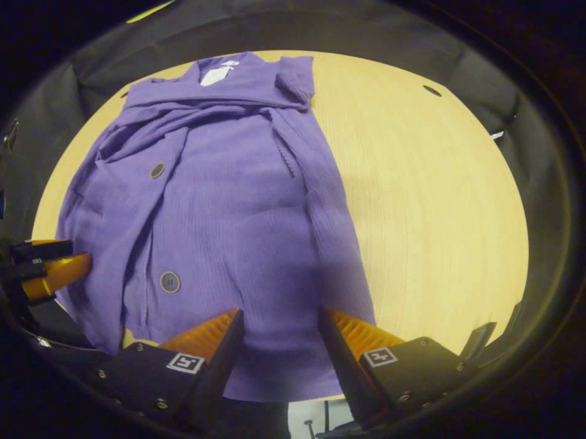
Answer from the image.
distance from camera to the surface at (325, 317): 11.8 cm
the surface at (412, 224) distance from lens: 15.7 cm
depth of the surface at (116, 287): 11.0 cm
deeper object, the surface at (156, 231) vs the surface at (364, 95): the surface at (364, 95)
